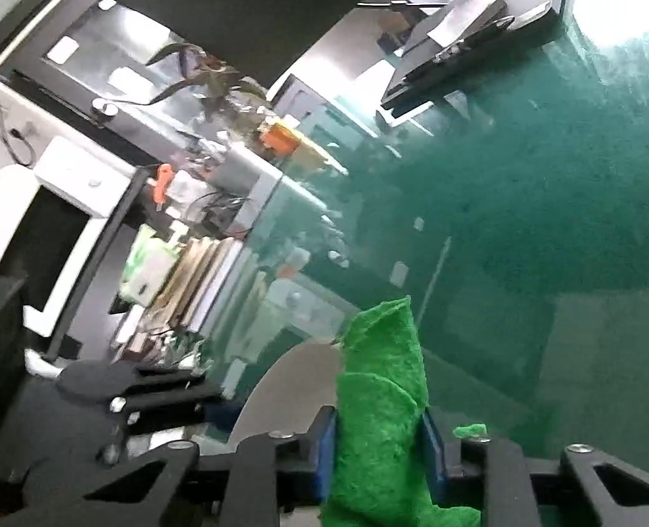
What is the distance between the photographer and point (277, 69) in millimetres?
541

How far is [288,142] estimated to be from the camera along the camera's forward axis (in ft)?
2.425

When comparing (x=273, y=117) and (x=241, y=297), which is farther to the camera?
(x=273, y=117)

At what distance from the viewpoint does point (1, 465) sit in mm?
136

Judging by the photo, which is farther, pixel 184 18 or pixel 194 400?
pixel 184 18

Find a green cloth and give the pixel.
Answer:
[377, 420]

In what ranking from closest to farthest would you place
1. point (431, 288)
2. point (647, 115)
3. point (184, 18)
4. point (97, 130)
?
point (647, 115) → point (431, 288) → point (184, 18) → point (97, 130)

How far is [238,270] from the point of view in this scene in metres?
0.617

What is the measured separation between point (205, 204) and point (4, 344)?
57.4 centimetres

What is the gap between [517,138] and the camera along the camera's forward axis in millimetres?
255

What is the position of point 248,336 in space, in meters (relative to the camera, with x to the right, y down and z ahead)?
(-0.075, 0.070, 0.447)

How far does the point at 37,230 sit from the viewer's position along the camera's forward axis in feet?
3.086

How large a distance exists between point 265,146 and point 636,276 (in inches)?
27.44

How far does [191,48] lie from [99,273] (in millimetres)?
661

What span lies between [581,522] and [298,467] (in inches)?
2.18

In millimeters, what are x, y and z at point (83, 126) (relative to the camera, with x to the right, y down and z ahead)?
(-668, -385, 1119)

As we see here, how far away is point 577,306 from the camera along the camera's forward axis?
0.531ft

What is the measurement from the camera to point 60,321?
37.27 inches
